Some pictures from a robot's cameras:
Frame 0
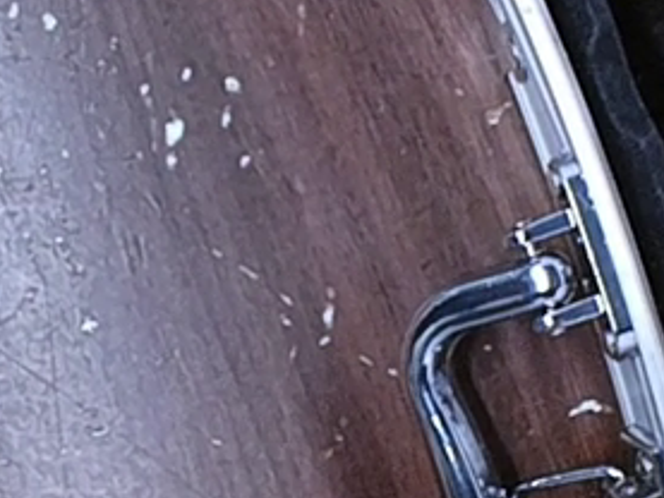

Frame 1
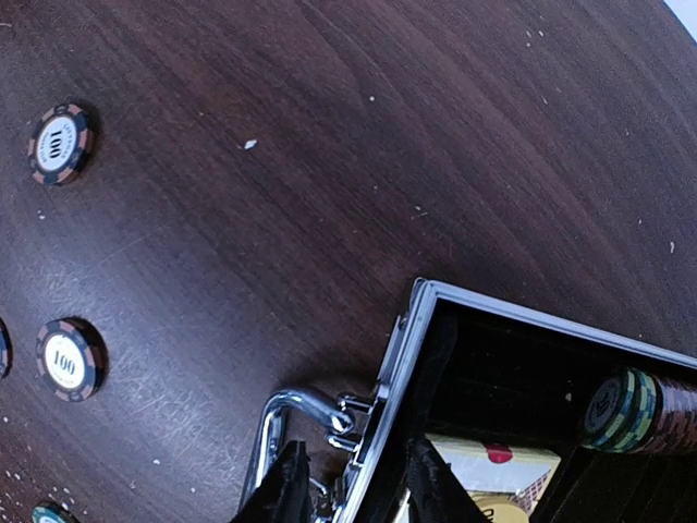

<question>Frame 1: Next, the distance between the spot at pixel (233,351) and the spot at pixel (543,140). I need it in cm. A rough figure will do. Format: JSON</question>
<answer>{"estimate_cm": 16}</answer>
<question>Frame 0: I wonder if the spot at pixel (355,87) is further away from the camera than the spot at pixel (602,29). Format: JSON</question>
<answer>{"estimate": true}</answer>
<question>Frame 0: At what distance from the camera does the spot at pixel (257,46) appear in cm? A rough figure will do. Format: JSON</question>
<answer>{"estimate_cm": 17}</answer>
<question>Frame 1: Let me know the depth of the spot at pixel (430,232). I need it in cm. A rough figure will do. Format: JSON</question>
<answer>{"estimate_cm": 15}</answer>
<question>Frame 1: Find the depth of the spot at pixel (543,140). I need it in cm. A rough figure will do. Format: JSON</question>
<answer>{"estimate_cm": 15}</answer>
